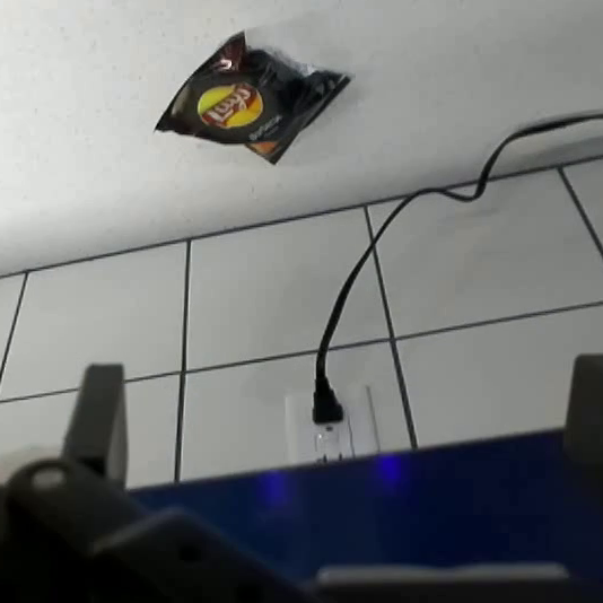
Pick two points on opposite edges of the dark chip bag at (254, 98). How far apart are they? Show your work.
True span ~ 9.4 cm
Edge pixels: (236, 143), (274, 50)
Span in the image = sqrt((274 - 236)**2 + (143 - 50)**2) = 100 px
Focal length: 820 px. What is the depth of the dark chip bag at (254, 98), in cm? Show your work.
Distance = focal length * true span / span in the image = 820 * 9.4 / 100 = 77.1 cm
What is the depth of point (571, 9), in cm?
75.7
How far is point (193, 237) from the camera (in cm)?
95.1
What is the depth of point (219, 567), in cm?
8.8
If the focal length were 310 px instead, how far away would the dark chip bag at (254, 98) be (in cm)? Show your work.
Distance = focal length * true span / span in the image = 310 * 9.4 / 100 = 29.1 cm
